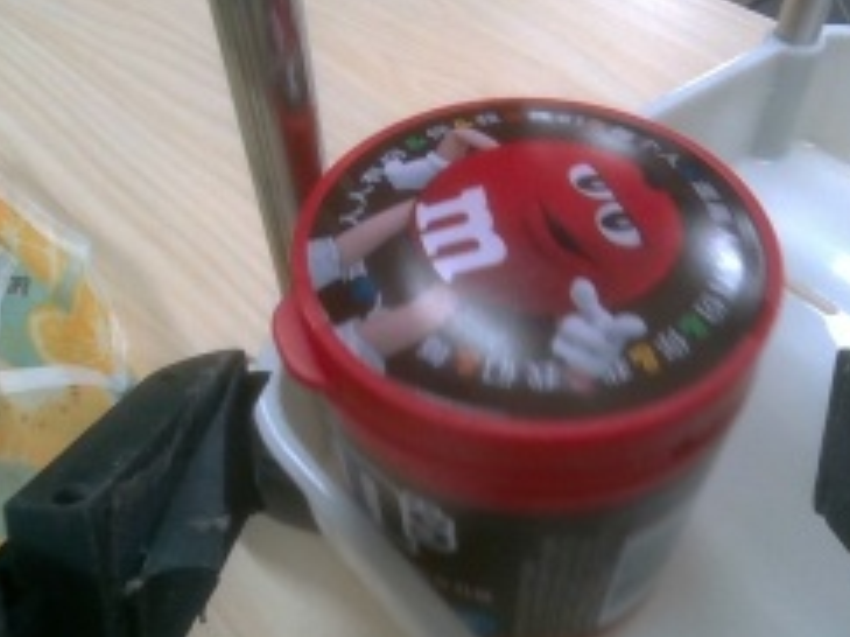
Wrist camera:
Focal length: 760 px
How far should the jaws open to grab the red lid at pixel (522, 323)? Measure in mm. 60 mm
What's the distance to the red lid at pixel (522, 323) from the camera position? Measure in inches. 3.7 in.
